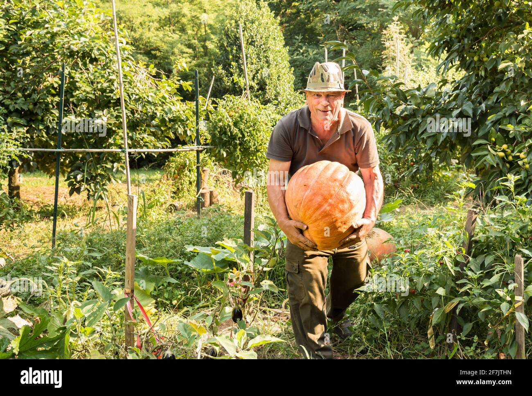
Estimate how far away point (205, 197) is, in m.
6.957
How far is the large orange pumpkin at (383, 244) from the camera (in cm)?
407.8
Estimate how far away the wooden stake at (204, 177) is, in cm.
732.0
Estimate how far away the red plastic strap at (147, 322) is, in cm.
256.1
